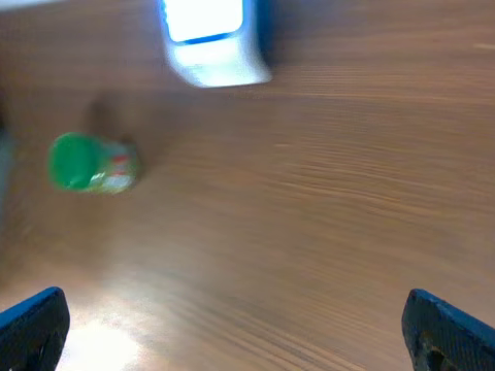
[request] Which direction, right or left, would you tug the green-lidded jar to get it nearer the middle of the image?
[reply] Right.
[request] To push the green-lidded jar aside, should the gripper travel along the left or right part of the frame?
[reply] Left.
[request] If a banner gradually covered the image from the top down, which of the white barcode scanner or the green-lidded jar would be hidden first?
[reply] The white barcode scanner.
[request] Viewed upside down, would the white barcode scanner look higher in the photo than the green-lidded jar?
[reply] No.
